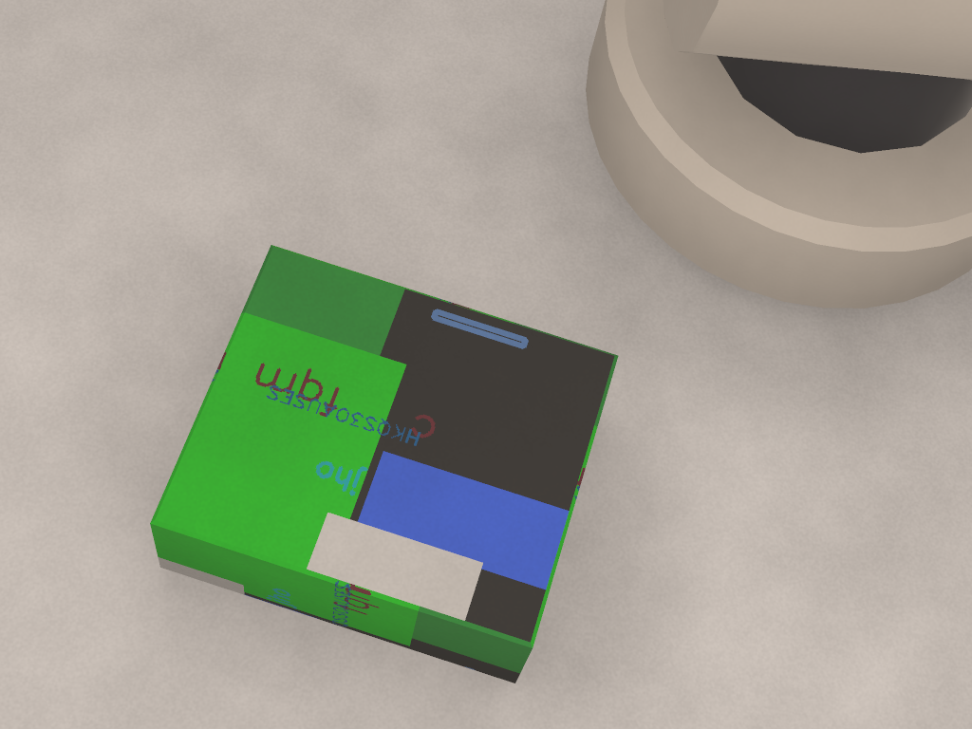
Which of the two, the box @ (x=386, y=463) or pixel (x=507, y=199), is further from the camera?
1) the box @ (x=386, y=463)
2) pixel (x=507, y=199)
2) pixel (x=507, y=199)
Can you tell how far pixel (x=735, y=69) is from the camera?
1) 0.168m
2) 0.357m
2) 0.357m
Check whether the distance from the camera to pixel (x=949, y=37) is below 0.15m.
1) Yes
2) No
2) No
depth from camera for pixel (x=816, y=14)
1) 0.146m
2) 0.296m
2) 0.296m
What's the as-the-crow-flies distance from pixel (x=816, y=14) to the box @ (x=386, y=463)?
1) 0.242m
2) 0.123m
2) 0.123m
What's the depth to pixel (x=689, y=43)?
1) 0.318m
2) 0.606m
1) 0.318m
